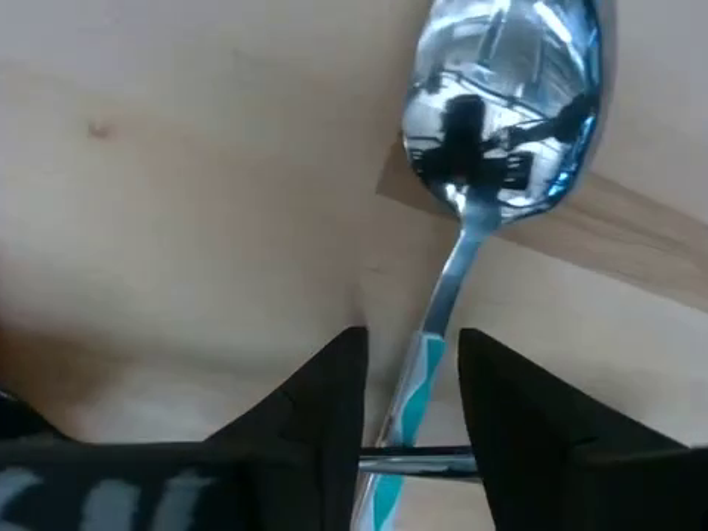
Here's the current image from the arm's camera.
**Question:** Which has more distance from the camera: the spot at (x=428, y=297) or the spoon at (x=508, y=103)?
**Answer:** spot at (x=428, y=297)

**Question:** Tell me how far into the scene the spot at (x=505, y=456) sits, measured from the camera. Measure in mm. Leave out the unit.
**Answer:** 75

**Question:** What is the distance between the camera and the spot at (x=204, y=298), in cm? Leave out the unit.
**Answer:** 10.1

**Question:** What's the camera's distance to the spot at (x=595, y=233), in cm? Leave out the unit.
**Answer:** 9.9

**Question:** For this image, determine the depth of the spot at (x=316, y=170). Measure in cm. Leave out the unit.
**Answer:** 9.1

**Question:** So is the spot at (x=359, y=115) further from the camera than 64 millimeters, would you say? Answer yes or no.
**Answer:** Yes.

